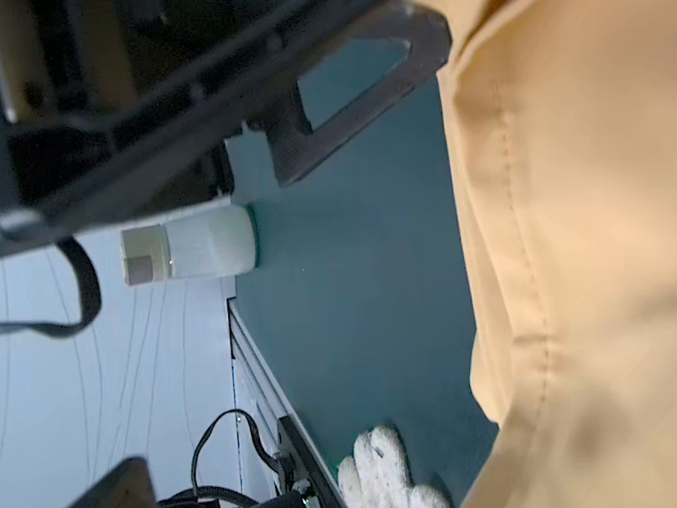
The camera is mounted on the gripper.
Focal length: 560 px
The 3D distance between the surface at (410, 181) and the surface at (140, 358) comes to five hundred thirty-two millimetres.
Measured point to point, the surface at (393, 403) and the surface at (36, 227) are two hundred fifty-seven millimetres apart.
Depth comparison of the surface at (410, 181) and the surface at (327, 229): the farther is the surface at (327, 229).
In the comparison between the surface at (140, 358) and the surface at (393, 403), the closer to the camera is the surface at (393, 403).
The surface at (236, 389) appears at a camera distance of seven hundred fifty-nine millimetres.
